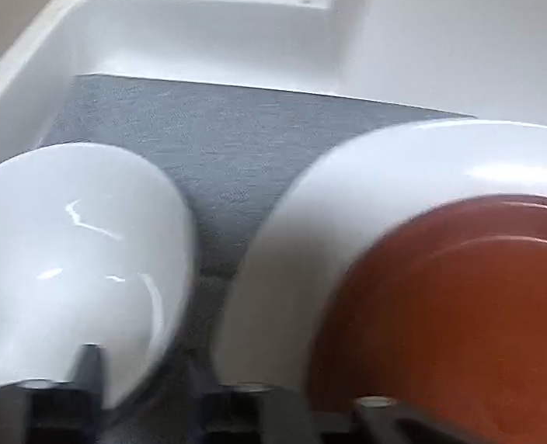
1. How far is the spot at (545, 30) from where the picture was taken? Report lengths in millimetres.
311 millimetres.
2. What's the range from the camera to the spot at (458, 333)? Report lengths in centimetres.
20.3 centimetres.
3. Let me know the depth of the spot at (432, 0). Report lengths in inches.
13.4 inches.
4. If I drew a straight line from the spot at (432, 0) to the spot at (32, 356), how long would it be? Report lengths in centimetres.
30.6 centimetres.
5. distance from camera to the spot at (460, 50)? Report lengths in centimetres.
31.0 centimetres.
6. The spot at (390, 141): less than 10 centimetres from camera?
No.
